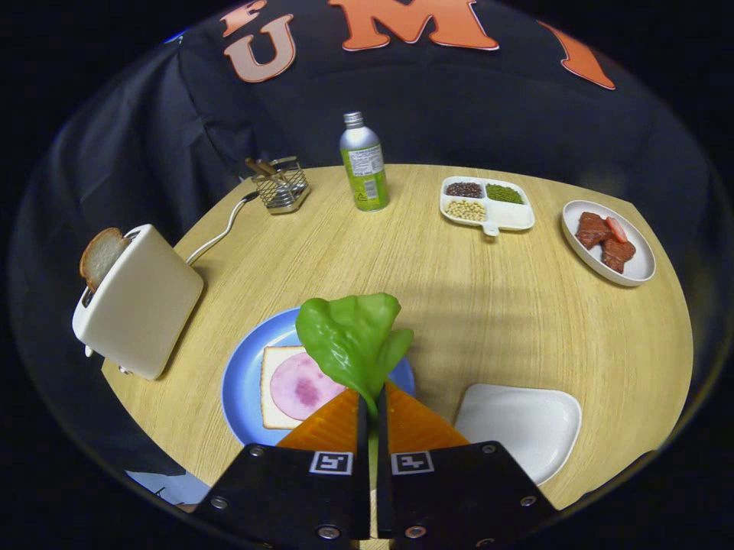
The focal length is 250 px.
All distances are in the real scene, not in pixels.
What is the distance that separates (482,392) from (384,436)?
158 millimetres

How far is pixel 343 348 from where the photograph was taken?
13.3cm

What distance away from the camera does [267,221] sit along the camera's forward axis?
0.486 m

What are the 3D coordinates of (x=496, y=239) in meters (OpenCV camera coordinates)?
(0.188, -0.061, 0.328)

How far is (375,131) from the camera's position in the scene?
1.901ft

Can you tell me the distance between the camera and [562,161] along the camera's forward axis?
405mm

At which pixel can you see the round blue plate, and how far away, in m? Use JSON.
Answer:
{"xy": [244, 381], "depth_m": 0.228}

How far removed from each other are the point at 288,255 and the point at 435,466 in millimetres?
389

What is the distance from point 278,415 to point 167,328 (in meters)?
0.241

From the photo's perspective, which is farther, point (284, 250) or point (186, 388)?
point (284, 250)

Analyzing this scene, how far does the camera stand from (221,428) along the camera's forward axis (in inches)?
8.06

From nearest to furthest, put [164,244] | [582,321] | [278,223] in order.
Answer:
[582,321] < [164,244] < [278,223]

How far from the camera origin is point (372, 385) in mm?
127

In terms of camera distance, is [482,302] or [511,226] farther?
[511,226]

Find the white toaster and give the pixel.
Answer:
[141,302]

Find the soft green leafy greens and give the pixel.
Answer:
[352,341]

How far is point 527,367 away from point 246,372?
303 mm

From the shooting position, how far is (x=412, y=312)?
280 mm

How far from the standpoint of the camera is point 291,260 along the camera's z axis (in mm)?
385

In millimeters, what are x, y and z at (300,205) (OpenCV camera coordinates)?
(-139, -168, 498)
